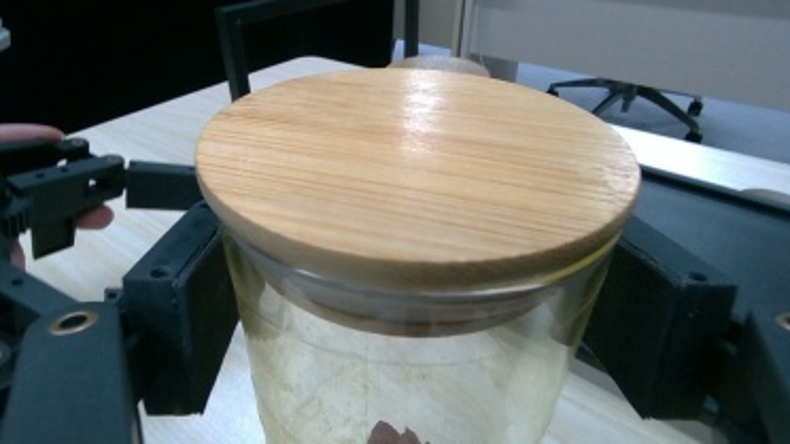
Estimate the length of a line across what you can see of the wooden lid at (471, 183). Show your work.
Real span ≈ 6.1 cm
Edge pixels: (198, 167), (634, 193)
Span in pixels = √((634 - 198)² + (193 - 167)²) = 437 px
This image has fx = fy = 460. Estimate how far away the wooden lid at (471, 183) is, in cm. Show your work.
Depth = focal length × real span / span in pixels = 460 × 6.1 / 437 = 6.4 cm
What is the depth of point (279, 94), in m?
0.088
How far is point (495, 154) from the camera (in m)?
0.071
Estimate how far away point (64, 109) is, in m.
0.980
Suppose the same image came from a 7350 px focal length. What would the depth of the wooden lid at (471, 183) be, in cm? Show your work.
Depth = focal length × real span / span in pixels = 7350 × 6.1 / 437 = 102.6 cm
